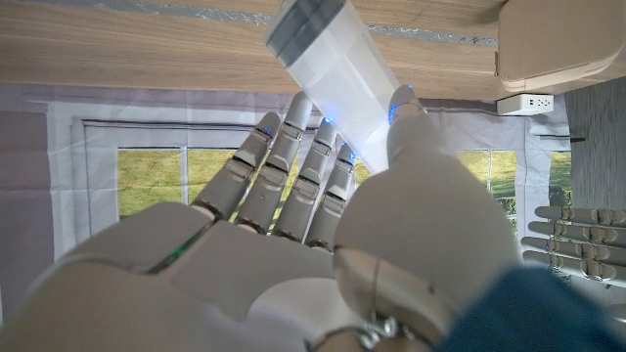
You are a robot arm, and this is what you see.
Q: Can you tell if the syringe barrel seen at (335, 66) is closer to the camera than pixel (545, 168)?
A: Yep.
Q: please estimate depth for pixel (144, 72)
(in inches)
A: About 15.7 inches.
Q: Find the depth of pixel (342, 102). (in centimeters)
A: About 11.9 centimeters.
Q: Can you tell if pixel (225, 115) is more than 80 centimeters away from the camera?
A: Nope.
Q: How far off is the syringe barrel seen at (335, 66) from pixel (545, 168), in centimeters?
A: About 97.7 centimeters.
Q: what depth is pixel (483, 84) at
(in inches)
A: About 21.9 inches.
